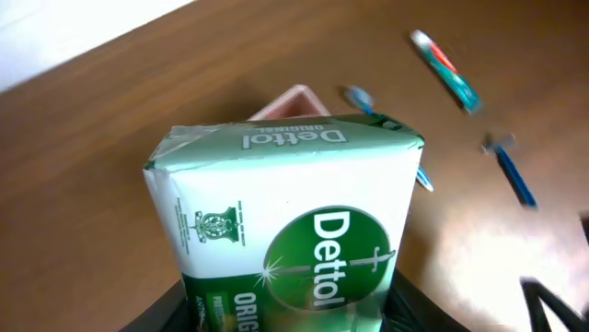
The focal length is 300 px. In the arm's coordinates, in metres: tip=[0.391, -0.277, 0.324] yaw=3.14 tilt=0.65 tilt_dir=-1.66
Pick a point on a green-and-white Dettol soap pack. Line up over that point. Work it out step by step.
Green-and-white Dettol soap pack: at (286, 221)
Spot straight below the gripper: (293, 272)
Gap right in the picture ≈ -0.003 m
Gap up in the picture ≈ 0.016 m
Picture right, in the arm's axes = (cos(yaw), sin(yaw)) = (cos(3.14), sin(3.14)) = (-1.000, 0.002)
Picture up, in the arm's axes = (-sin(yaw), cos(yaw)) = (-0.002, -1.000)
Move = gap right × picture right + gap up × picture up = -0.003 × (-1.000, 0.002) + 0.016 × (-0.002, -1.000) = (0.003, -0.016) m
New position = tip + move = (0.391, -0.277) + (0.003, -0.016) = (0.394, -0.293) m
Length of the move = √(0.003² + (-0.016)²) = 0.016 m
Lined up already (within 0.02 m)? 0.016 < 0.02, so yes
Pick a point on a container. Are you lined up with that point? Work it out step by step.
Container: at (294, 96)
Spot straight below the gripper: (293, 272)
Gap right in the picture ≈ 0.015 m
Gap up in the picture ≈ 0.171 m
Picture right, in the arm's axes = (cos(yaw), sin(yaw)) = (cos(3.14), sin(3.14)) = (-1.000, 0.002)
Picture up, in the arm's axes = (-sin(yaw), cos(yaw)) = (-0.002, -1.000)
Move = gap right × picture right + gap up × picture up = 0.015 × (-1.000, 0.002) + 0.171 × (-0.002, -1.000) = (-0.015, -0.171) m
New position = tip + move = (0.391, -0.277) + (-0.015, -0.171) = (0.376, -0.448) m
Length of the move = √((-0.015)² + (-0.171)²) = 0.172 m
Lined up (within 0.02 m)? 0.172 ≥ 0.02, so no
